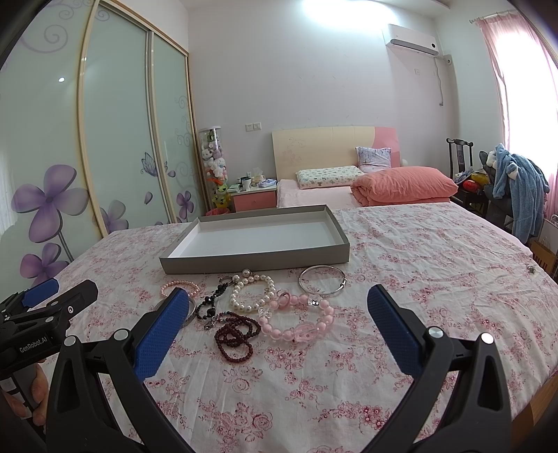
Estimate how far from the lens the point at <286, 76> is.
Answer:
1.993 m
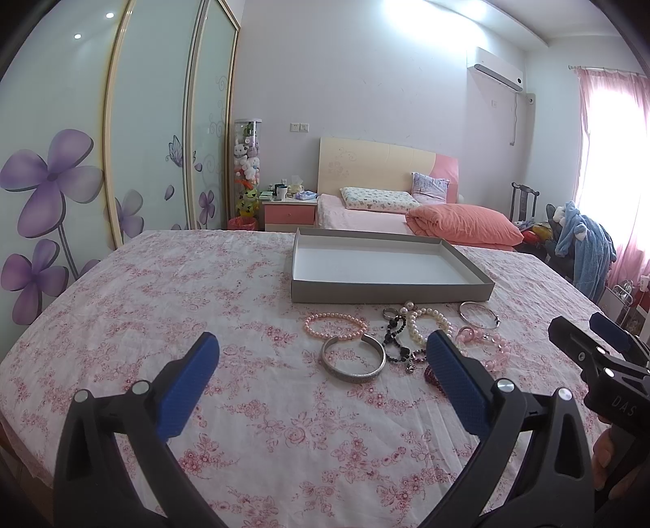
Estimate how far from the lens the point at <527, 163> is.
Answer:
2.280 m
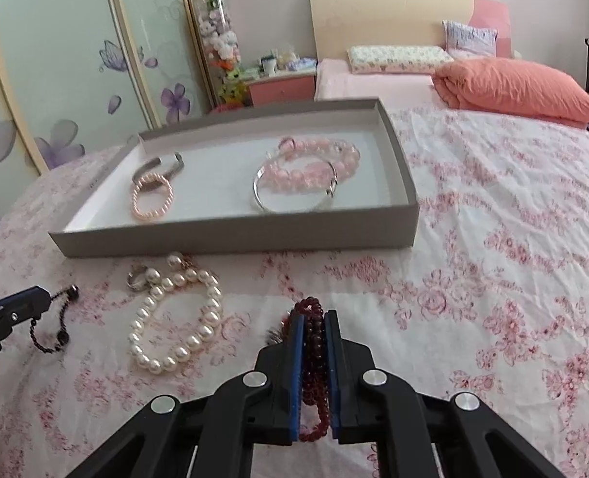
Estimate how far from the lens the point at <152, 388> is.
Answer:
0.140 m
